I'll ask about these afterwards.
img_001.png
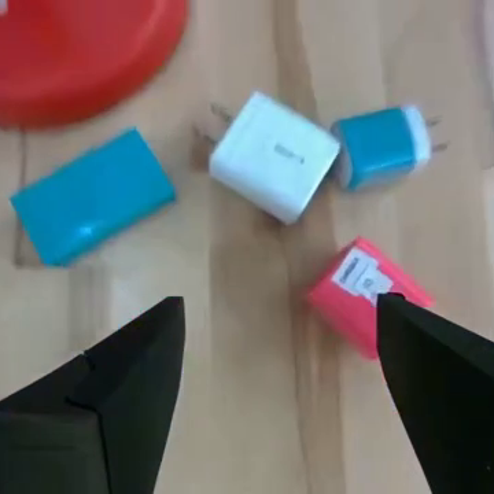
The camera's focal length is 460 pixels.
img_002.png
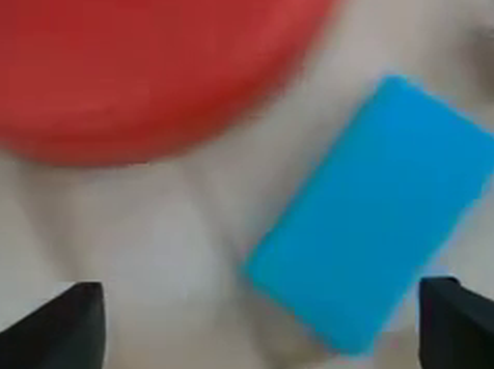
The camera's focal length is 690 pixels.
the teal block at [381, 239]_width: 36 mm
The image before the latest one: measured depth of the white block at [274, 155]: 196 mm
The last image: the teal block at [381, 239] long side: 64 mm
